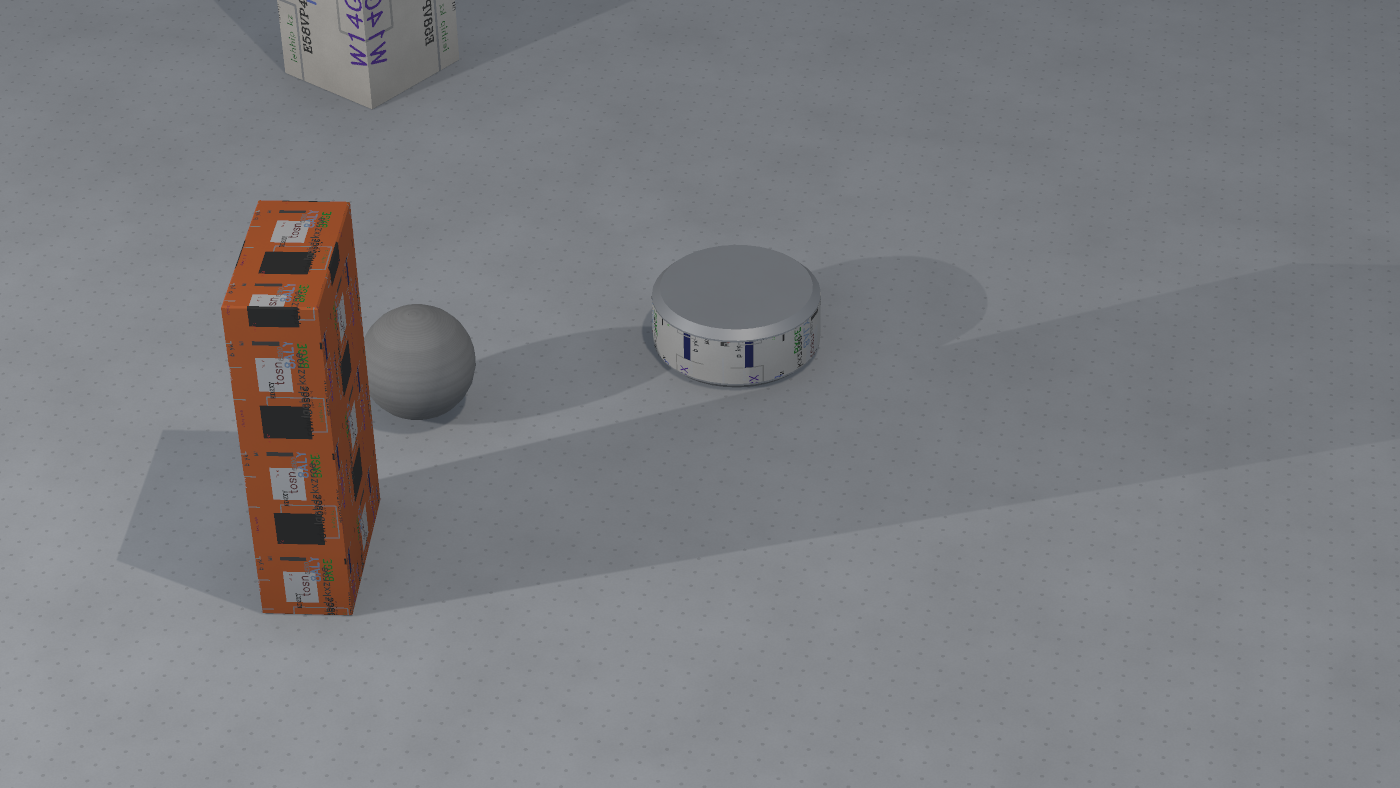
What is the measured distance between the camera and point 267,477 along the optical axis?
3.996 feet

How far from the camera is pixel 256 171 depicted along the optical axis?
157.7 cm

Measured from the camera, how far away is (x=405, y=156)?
1588 mm

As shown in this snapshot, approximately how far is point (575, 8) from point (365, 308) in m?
0.343

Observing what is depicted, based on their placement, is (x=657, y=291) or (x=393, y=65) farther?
(x=393, y=65)

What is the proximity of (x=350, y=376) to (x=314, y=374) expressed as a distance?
6.0 cm

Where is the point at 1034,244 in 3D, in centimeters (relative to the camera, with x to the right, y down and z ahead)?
(17.9, -8.0, 150.4)

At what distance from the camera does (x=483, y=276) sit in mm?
1486

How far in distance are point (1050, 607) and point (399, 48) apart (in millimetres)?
578

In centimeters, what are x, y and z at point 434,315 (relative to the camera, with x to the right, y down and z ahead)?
(-12.8, -3.8, 135.9)

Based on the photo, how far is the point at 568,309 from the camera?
146.0 centimetres

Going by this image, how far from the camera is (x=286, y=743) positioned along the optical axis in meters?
1.194

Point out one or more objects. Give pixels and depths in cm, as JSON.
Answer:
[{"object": "ball", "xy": [418, 361], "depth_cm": 134.5}, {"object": "box", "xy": [303, 405], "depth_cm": 119.4}]

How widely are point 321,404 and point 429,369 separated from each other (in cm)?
15.7

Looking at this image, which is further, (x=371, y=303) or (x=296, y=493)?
(x=371, y=303)

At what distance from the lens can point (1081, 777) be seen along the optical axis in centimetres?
117.1

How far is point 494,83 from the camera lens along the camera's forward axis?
5.429ft

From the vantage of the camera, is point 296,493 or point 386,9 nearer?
point 296,493
